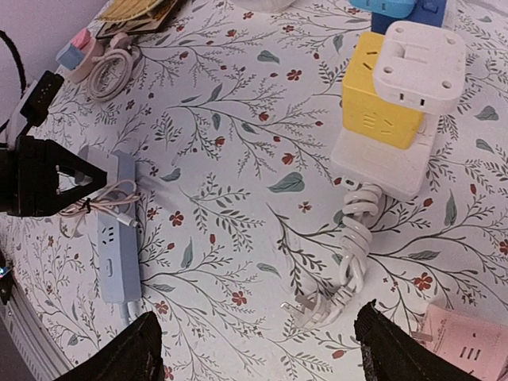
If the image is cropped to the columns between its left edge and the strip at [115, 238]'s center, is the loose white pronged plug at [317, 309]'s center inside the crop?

no

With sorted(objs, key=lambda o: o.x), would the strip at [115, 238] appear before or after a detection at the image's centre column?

before

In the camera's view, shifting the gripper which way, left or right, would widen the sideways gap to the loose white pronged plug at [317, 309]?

left

